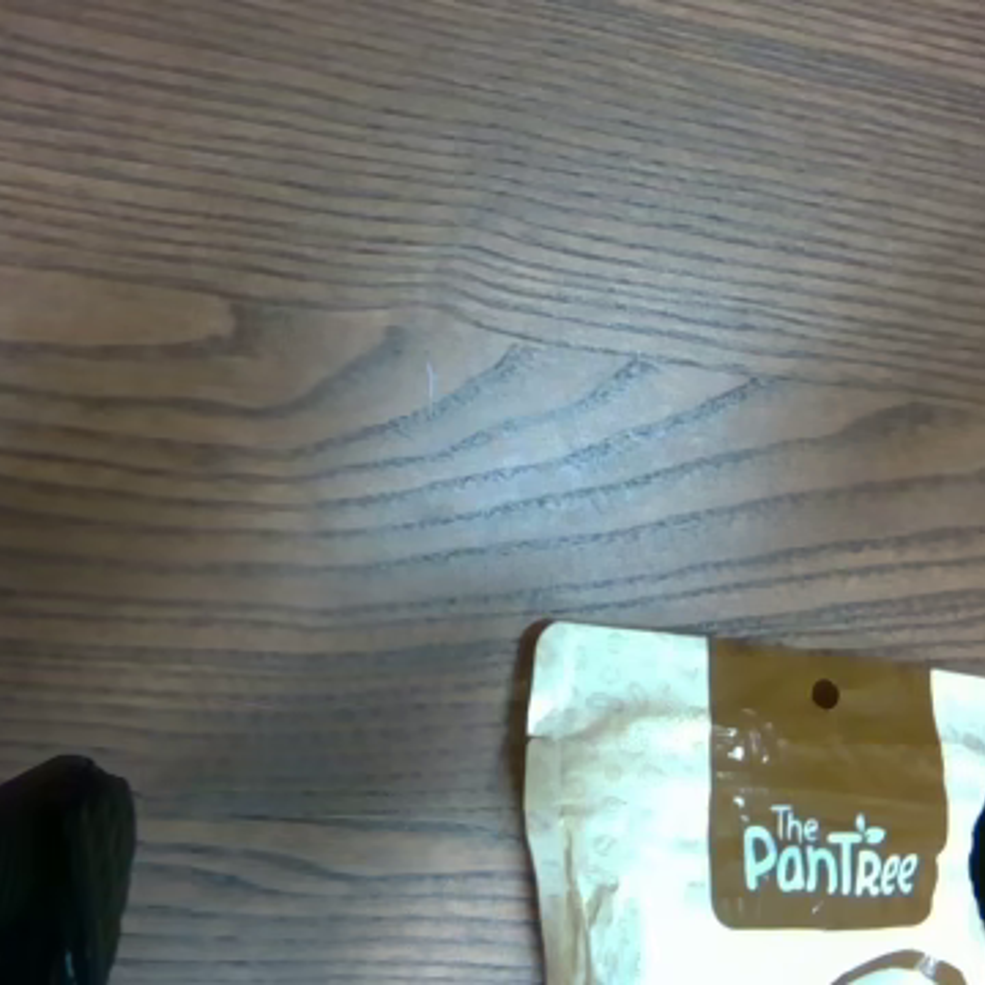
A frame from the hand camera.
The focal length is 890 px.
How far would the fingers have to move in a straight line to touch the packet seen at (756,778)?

13.3 centimeters, roughly.

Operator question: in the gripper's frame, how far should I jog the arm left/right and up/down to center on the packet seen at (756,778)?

It's 5.1 centimeters right and 8.3 centimeters down in the gripper's frame.

